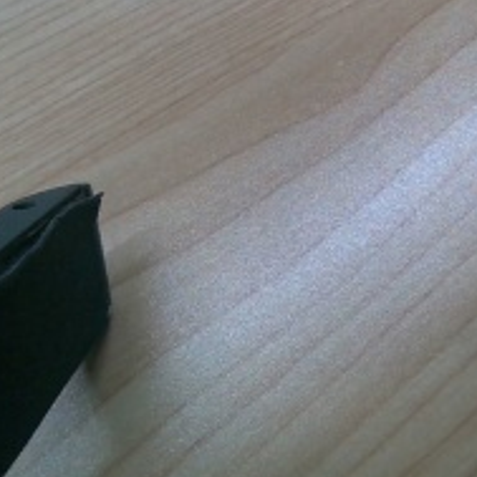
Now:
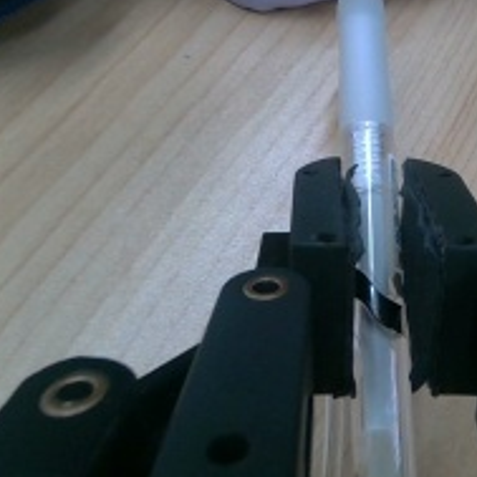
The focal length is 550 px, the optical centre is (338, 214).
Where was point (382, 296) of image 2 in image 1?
moved
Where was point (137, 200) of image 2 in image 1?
out of view
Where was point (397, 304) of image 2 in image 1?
moved
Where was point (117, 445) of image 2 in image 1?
on the gripper
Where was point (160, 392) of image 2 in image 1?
on the gripper
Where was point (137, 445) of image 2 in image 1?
on the gripper
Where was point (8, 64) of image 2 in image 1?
out of view
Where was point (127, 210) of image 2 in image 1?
out of view
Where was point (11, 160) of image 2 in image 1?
out of view
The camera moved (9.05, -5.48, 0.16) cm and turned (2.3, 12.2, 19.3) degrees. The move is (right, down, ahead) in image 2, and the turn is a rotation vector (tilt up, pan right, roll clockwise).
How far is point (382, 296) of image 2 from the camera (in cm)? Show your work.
Same point in image 1: it moved, so can't triangulate
Estimated depth ≈ 9.2 cm
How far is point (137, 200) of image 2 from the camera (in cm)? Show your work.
Same point in image 1: out of view, so can't triangulate
Estimated depth ≈ 13.7 cm
